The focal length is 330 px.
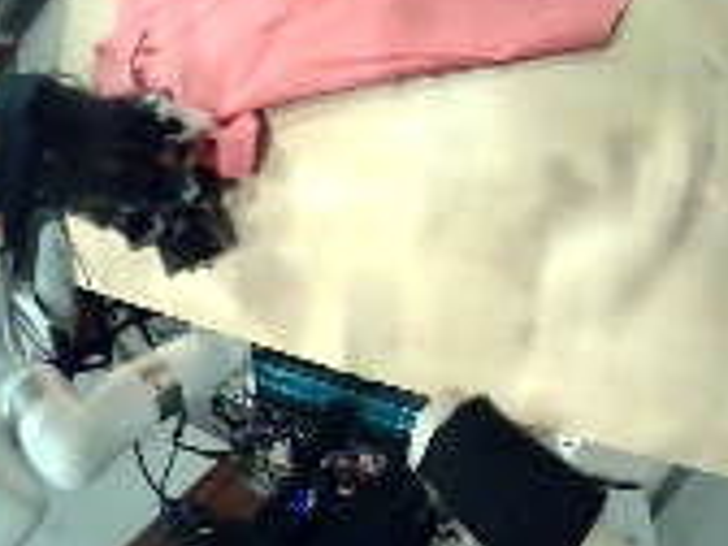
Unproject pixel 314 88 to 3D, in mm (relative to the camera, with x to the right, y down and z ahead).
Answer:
(-42, -165, 276)

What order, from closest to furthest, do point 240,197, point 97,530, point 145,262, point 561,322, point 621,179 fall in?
point 621,179, point 561,322, point 240,197, point 145,262, point 97,530

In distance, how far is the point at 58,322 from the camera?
995 mm

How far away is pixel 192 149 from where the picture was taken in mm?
318

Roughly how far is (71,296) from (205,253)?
4.148ft

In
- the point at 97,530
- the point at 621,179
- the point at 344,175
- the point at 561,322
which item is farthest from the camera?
the point at 97,530

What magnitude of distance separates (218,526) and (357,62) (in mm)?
432

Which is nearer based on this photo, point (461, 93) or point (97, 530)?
point (461, 93)

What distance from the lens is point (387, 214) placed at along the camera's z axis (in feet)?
0.986

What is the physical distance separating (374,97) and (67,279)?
143.2 cm

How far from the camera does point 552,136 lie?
9.12 inches

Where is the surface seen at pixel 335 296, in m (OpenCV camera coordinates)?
(-0.029, 0.024, 0.342)

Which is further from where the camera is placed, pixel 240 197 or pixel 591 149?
pixel 240 197

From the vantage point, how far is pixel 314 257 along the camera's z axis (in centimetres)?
34.1

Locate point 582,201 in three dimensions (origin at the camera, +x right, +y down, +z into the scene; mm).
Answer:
(171, -62, 232)

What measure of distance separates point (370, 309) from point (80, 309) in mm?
1476

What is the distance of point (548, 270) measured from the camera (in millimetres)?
254

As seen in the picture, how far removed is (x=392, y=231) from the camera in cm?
30.3

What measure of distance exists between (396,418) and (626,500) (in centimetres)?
105.8

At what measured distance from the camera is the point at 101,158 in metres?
0.179

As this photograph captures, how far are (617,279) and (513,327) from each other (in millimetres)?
98

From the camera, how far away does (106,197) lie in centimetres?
19.5

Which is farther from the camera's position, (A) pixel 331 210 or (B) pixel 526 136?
(A) pixel 331 210
